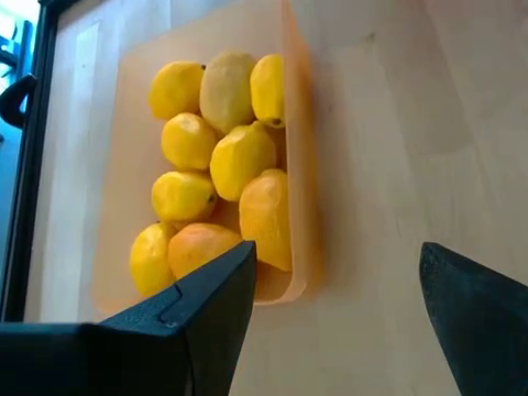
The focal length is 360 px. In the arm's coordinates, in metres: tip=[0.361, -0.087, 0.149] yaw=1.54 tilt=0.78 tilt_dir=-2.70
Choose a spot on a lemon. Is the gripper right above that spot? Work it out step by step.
Lemon: at (245, 150)
Going straight down, the gripper lands at: (411, 297)
Gap right in the picture ≈ -0.109 m
Gap up in the picture ≈ 0.112 m
Picture right, in the arm's axes = (cos(yaw), sin(yaw)) = (cos(1.54), sin(1.54)) = (0.031, 1.000)
Picture up, in the arm's axes = (-sin(yaw), cos(yaw)) = (-1.000, 0.031)
Move = gap right × picture right + gap up × picture up = -0.109 × (0.031, 1.000) + 0.112 × (-1.000, 0.031) = (-0.115, -0.106) m
New position = tip + move = (0.361, -0.087) + (-0.115, -0.106) = (0.246, -0.193) m
Distance to move = √((-0.115)² + (-0.106)²) = 0.156 m
Lined up (within 0.02 m)? 0.156 ≥ 0.02, so no
